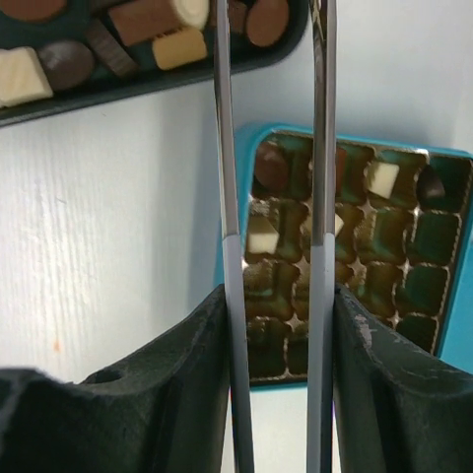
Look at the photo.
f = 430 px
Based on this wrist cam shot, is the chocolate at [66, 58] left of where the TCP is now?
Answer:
Yep.
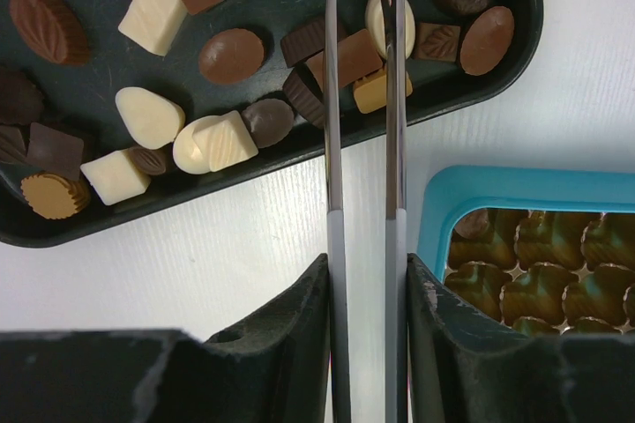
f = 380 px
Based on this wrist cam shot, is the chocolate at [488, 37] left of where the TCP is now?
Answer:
Nope.
